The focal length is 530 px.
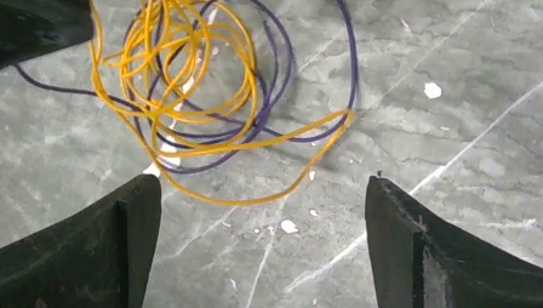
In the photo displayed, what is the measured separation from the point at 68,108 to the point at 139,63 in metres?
0.064

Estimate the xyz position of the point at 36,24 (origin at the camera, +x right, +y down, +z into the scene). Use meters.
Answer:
(-0.072, -0.040, 0.160)

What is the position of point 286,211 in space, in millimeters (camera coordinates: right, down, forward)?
(8, 28, 260)

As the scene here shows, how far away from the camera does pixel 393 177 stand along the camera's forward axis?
9.19 inches

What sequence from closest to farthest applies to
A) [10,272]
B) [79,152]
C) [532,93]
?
[10,272] → [532,93] → [79,152]

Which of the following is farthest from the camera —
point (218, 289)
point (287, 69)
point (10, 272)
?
point (218, 289)

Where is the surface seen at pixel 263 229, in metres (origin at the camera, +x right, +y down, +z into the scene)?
(-0.004, 0.038, 0.267)

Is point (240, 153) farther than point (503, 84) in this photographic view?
Yes

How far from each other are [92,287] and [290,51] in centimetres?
17.3

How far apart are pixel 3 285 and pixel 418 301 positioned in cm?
6.6

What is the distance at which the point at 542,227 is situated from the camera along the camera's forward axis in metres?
0.207

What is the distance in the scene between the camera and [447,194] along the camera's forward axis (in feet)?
0.732

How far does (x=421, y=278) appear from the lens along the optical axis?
0.091 metres

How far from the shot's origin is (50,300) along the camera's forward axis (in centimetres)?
8.2

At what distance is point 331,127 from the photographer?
244 millimetres

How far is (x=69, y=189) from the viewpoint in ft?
1.085

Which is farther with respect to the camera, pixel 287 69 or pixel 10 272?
pixel 287 69

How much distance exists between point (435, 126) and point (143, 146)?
0.161m

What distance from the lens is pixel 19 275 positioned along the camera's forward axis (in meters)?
0.079

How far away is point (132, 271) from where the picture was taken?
4.87 inches

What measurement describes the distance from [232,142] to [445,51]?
0.112 meters

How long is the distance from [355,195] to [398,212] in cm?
13.4

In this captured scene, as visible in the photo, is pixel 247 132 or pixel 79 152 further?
pixel 79 152
